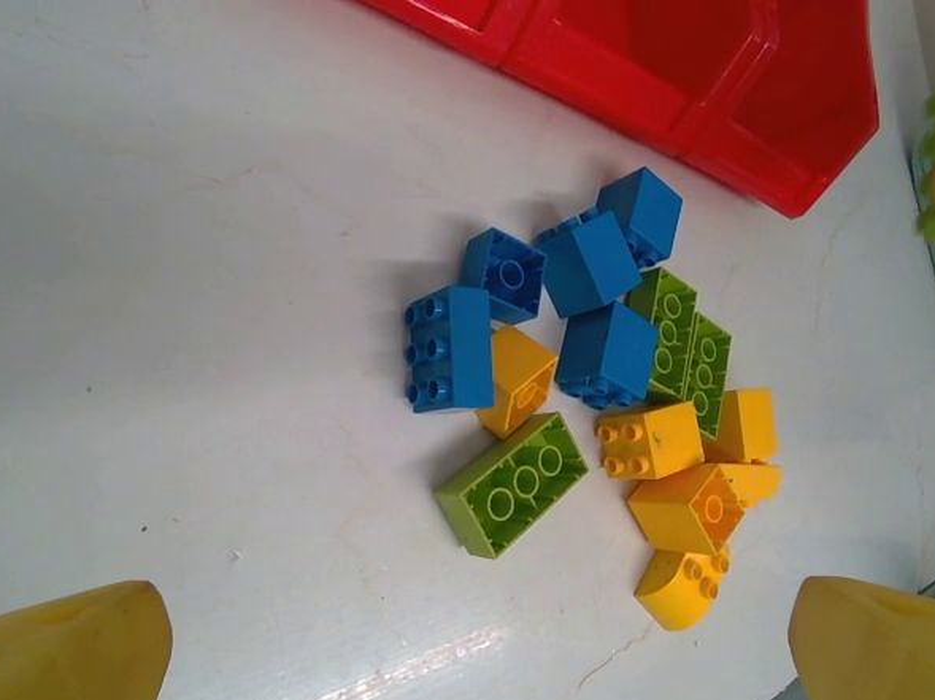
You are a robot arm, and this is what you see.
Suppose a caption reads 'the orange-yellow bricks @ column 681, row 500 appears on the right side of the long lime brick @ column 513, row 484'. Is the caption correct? yes
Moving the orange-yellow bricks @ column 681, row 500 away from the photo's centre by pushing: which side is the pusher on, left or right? left
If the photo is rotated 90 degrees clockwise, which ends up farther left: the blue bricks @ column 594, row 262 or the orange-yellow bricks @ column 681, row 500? the orange-yellow bricks
